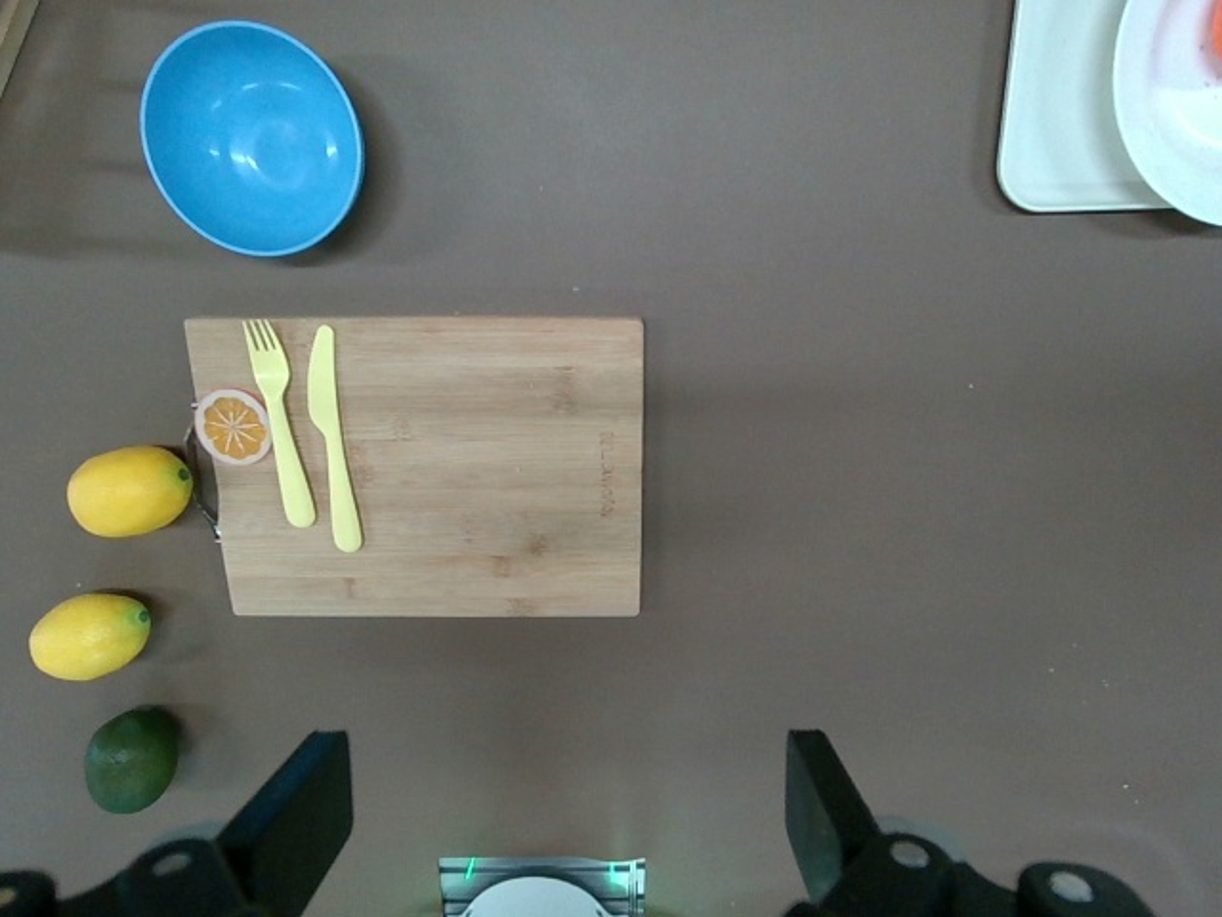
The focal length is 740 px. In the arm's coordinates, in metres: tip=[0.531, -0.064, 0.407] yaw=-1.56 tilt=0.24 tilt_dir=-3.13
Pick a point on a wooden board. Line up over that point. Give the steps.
Wooden board: pixel (489, 428)
Spot straight below the gripper: (601, 373)
Error right in the image ≈ -0.084 m
Error up in the image ≈ -0.039 m
Image right, in the arm's axes = (cos(yaw), sin(yaw)) = (cos(-1.56), sin(-1.56)) = (0.011, -1.000)
Image up, in the arm's axes = (-sin(yaw), cos(yaw)) = (1.000, 0.011)
Move = error right × image right + error up × image up = -0.084 × (0.011, -1.000) + (-0.039) × (1.000, 0.011) = (-0.040, 0.084) m
Target = tip + move = (0.531, -0.064) + (-0.040, 0.084) = (0.491, 0.020) m
Distance to move = √((-0.040)² + 0.084²) = 0.093 m
Lined up before the move (within 0.02 m)? 0.093 ≥ 0.02, so no
